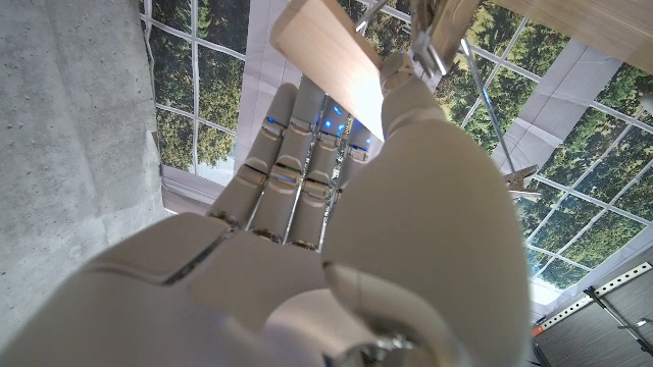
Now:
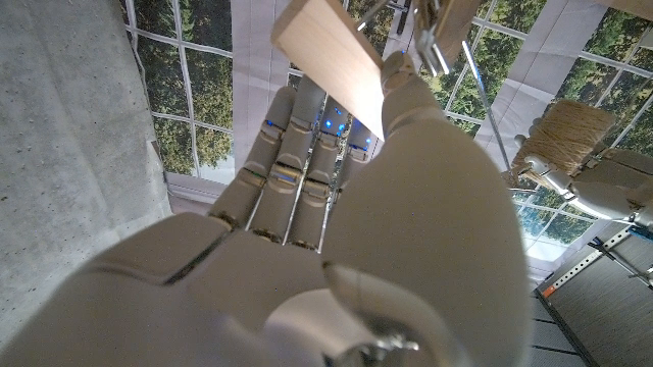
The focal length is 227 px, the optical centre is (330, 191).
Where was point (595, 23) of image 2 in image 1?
[609, 76]
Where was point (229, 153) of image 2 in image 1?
[229, 154]
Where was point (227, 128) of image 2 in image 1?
[230, 130]
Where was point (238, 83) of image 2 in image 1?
[247, 86]
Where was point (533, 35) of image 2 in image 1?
[547, 79]
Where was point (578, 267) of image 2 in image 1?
[567, 311]
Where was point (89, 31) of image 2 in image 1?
[102, 14]
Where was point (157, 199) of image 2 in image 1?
[150, 190]
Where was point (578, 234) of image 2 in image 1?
[573, 281]
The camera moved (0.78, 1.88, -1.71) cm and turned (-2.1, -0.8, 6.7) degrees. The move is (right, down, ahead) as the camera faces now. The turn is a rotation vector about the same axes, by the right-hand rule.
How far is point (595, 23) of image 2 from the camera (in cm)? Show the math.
Match in image 1: (609, 76)
Lens distortion: small, but non-square pixels can throw off triangulation
Depth by eye ≈ 54.4 cm
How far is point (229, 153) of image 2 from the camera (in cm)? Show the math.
Match in image 1: (229, 154)
Lens distortion: small
Without the rotation = (229, 154) rotated by (2.1, 0.8, -6.7) degrees = (228, 158)
Shift in y = 158 - 153 = 5 px, too small to triangulate
Depth by eye ≈ 75.4 cm
